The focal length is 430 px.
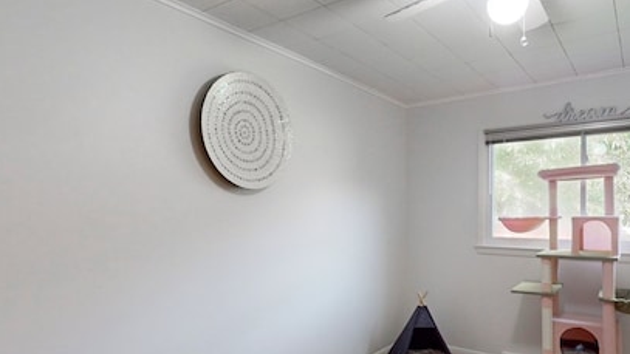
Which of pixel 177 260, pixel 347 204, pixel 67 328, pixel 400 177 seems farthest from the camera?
pixel 400 177

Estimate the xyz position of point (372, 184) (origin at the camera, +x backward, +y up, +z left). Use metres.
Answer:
(-3.49, -0.07, -0.48)

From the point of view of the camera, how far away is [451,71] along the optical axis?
304 cm

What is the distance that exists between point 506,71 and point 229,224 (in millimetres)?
2184

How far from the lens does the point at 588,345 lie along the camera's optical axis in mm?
2730

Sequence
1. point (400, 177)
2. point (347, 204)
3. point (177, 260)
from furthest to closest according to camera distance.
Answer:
point (400, 177)
point (347, 204)
point (177, 260)

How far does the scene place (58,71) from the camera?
71.4 inches

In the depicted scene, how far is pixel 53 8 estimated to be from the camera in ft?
5.97

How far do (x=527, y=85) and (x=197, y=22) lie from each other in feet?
8.05

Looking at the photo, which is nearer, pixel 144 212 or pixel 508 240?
pixel 144 212

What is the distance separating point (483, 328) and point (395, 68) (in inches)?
86.5

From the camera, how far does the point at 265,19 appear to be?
2.36 m

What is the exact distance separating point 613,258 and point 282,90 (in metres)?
2.28

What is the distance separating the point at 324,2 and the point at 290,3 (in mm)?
166

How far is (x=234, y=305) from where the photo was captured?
7.79ft

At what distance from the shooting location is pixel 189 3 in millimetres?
2232

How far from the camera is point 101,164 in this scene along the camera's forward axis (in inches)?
75.4

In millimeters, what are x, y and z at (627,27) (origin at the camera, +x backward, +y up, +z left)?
(-2259, 808, -1697)

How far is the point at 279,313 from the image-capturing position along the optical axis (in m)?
2.63

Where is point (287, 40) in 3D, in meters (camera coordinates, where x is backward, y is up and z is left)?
(-2.62, 0.79, 0.15)

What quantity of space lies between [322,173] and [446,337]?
1.88 metres

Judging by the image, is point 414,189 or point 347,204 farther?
point 414,189

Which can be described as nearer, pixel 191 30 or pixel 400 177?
pixel 191 30
